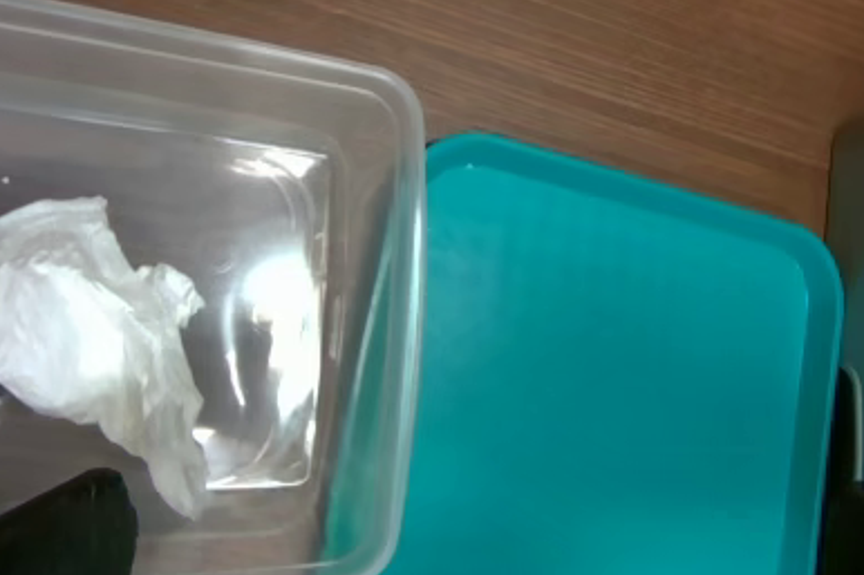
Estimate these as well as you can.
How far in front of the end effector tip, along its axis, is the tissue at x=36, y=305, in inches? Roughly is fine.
6 inches.

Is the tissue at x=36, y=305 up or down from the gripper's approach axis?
In the tool frame, the vertical direction toward the tissue at x=36, y=305 is down.

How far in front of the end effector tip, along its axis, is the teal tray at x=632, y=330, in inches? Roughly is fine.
11 inches.

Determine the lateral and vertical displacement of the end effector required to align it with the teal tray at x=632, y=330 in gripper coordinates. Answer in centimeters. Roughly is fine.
The gripper should go 8 centimeters to the right and 15 centimeters down.

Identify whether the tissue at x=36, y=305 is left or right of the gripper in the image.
Easy: left.

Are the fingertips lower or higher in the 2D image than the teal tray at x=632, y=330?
In the 2D image, the fingertips appear lower than the teal tray at x=632, y=330.

